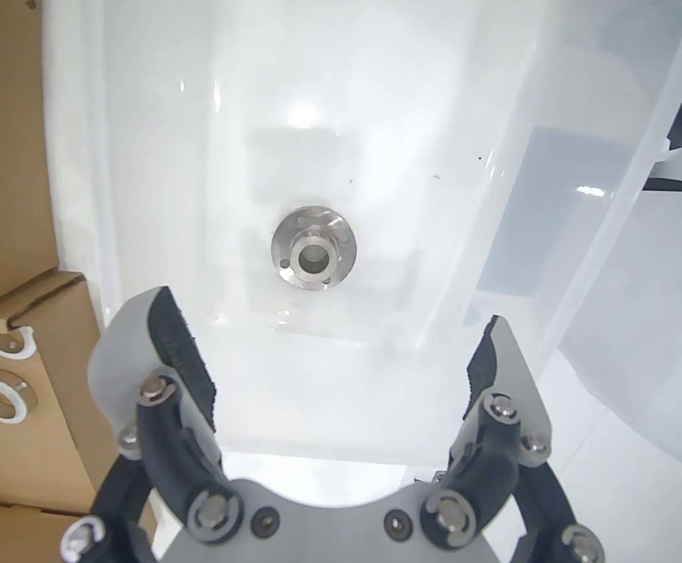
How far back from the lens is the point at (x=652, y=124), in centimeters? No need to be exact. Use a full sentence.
From the viewpoint of this photo, the point at (x=652, y=124) is 20 centimeters away.
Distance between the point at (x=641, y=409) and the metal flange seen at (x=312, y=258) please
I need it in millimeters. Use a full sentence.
The vector from the point at (x=641, y=409) to the metal flange seen at (x=312, y=258) has a length of 247 millimeters.
